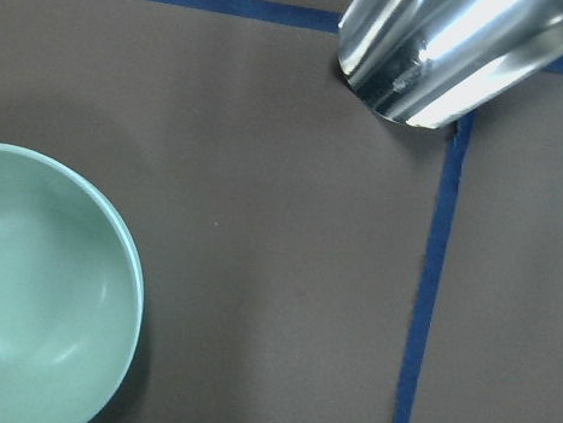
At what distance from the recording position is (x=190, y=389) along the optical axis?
30.2 centimetres

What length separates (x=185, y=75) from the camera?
28.4cm

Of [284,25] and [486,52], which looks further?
[284,25]

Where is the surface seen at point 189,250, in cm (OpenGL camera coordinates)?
(-4.9, -2.1, -29.4)

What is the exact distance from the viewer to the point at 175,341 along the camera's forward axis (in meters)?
0.300

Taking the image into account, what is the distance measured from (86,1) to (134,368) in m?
0.196

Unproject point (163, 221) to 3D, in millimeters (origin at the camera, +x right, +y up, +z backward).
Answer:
(-62, -5, -293)

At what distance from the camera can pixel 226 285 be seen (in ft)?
0.970

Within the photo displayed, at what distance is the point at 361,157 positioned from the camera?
28.7 centimetres

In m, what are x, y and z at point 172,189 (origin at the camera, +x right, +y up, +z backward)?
(-0.058, 0.012, -0.291)

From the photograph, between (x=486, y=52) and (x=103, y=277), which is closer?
(x=486, y=52)

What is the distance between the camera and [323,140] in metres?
0.287

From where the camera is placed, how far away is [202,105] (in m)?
0.286

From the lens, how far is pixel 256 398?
302 mm

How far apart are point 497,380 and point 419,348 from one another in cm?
4.3

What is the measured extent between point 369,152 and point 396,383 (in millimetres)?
122

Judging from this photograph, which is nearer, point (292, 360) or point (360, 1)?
point (360, 1)

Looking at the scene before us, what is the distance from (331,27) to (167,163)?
0.358ft

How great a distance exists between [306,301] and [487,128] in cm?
12.7

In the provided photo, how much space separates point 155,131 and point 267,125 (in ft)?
0.193

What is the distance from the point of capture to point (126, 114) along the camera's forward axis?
0.287m
